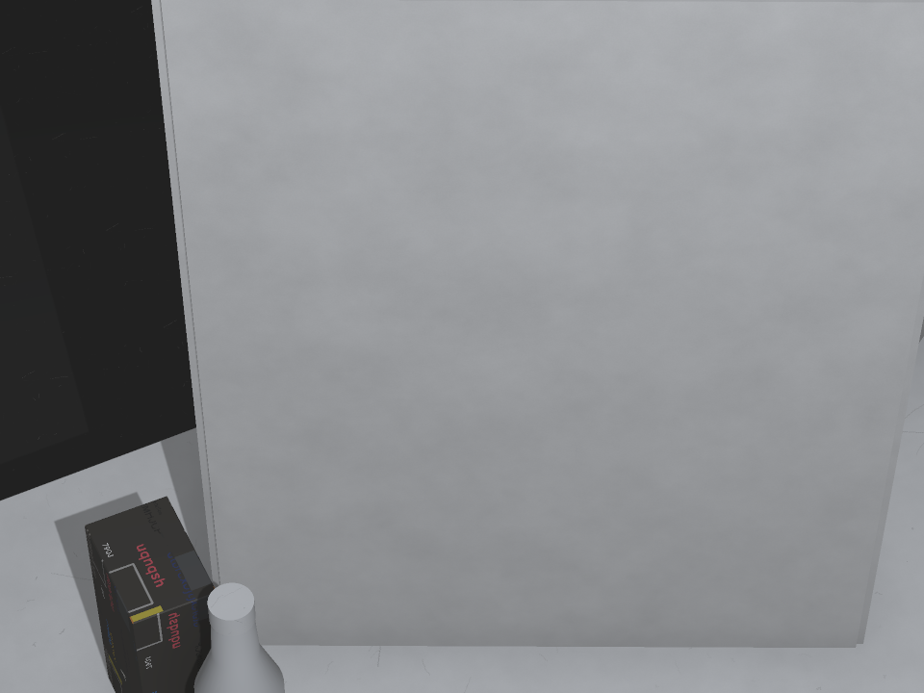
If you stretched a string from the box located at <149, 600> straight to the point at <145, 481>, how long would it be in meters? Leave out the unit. 0.31
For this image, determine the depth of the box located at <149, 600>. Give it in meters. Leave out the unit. 1.85
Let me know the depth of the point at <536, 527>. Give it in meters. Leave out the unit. 1.94
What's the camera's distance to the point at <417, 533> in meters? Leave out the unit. 1.95
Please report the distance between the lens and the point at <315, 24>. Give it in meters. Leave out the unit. 1.60
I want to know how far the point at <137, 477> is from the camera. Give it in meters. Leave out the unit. 2.15
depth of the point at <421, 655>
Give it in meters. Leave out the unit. 2.04
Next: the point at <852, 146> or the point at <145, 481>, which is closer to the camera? point at <852, 146>
